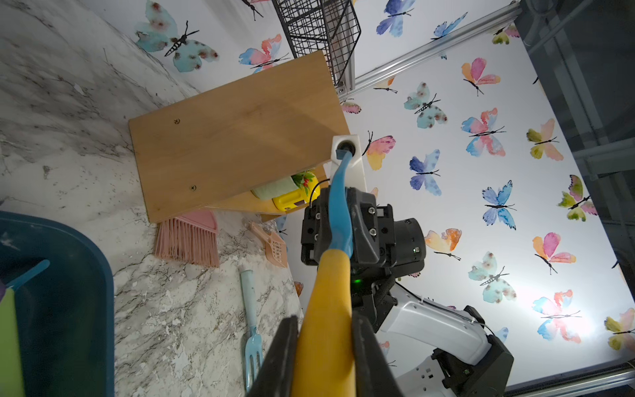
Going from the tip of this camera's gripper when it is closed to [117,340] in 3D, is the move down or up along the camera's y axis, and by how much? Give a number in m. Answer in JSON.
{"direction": "down", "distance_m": 0.086}

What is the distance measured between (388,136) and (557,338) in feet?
2.439

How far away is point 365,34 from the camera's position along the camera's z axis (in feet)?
1.885

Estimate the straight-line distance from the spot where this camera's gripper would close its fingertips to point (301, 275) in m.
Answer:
0.713

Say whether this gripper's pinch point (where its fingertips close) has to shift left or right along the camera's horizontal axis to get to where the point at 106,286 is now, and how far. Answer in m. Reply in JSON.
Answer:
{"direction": "left", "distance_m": 0.174}

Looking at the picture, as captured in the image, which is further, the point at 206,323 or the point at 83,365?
the point at 206,323

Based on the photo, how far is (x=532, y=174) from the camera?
66.7cm

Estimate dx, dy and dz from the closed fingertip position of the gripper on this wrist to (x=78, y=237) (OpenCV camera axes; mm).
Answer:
(-189, -25, 78)

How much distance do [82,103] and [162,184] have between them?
122 mm

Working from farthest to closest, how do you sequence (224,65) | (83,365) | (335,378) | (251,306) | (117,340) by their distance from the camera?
(224,65) > (251,306) > (117,340) > (83,365) > (335,378)

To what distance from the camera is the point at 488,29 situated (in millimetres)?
685

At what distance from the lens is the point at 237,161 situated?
0.311 m

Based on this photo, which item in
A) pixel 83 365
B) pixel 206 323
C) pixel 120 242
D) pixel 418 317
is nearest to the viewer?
pixel 83 365

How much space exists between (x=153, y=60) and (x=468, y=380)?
0.754m

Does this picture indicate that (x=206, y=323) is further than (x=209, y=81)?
No

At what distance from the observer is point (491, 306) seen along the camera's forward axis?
2.228ft

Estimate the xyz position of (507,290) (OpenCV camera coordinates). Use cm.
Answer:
(56.5, 24.9, 67.2)

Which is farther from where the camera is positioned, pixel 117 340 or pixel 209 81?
pixel 209 81

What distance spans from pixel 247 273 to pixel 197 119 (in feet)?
0.977

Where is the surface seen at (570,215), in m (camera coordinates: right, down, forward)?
(0.728, 0.035, 0.646)

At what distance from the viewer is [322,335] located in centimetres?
7.8

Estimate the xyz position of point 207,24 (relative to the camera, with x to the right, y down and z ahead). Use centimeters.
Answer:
(-21.6, -31.8, 42.3)

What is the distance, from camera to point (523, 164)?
672 mm

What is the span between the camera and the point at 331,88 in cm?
31.3

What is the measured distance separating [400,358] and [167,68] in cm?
97.6

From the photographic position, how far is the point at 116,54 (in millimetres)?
349

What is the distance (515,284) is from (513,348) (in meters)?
0.178
